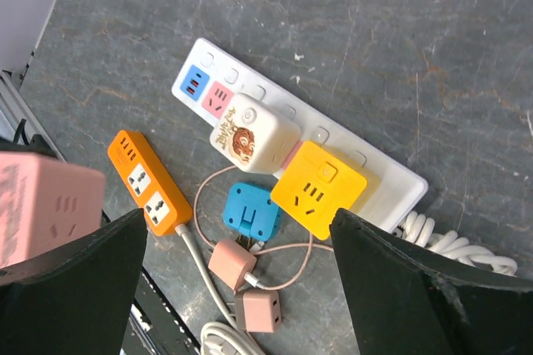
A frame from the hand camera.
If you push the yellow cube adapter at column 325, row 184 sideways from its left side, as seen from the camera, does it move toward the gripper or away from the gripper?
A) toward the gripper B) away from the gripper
B
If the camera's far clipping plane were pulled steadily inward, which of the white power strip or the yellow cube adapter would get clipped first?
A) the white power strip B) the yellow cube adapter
A
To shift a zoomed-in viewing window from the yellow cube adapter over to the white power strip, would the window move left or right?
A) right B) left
B
